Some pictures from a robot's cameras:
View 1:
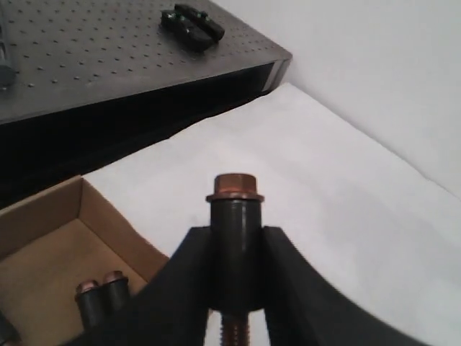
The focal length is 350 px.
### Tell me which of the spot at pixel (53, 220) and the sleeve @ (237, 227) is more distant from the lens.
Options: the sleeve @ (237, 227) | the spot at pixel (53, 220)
the spot at pixel (53, 220)

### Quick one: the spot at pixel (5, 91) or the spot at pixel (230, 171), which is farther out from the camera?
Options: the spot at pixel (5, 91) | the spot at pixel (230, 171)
the spot at pixel (230, 171)

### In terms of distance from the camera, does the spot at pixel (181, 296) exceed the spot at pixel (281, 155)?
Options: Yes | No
No

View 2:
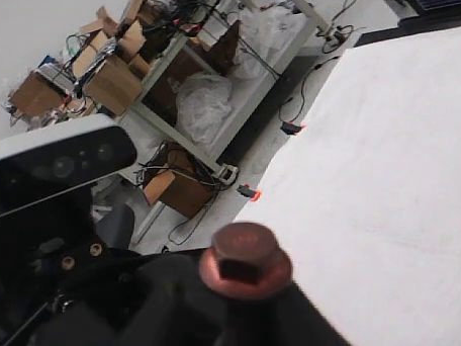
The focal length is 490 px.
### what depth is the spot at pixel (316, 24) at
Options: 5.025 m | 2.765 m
2.765 m

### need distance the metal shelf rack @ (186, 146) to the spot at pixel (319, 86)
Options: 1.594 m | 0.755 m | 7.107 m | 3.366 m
0.755 m

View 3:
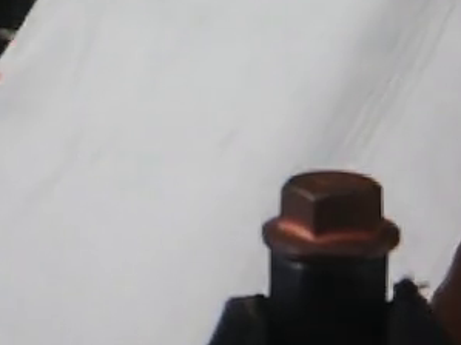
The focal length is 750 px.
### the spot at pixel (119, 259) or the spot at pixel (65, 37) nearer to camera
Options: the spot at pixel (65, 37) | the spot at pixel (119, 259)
the spot at pixel (119, 259)

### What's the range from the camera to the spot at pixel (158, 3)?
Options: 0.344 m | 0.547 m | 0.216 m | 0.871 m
0.547 m

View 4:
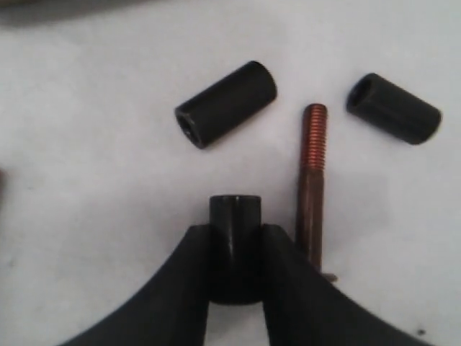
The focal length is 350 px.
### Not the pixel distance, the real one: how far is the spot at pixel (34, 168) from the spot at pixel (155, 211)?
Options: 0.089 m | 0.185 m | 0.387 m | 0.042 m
0.042 m

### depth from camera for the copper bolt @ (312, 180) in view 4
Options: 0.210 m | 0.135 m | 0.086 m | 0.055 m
0.135 m

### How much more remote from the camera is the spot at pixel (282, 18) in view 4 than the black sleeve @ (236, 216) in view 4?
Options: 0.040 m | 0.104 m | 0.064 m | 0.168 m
0.040 m

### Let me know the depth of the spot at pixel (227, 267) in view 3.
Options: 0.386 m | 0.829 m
0.386 m

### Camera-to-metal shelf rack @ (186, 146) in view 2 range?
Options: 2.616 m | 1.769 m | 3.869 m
2.616 m

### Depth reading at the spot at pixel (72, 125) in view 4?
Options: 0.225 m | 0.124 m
0.124 m

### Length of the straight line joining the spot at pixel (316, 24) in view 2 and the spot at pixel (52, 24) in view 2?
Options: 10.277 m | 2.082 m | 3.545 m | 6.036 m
2.082 m

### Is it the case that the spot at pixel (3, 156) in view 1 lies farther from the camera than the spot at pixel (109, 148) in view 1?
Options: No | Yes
No

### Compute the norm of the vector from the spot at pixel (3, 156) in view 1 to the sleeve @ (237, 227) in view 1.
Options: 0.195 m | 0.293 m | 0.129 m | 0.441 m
0.293 m

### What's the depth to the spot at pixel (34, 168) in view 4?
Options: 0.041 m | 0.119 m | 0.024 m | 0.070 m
0.119 m

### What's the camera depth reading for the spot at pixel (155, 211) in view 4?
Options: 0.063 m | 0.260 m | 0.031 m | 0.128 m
0.128 m

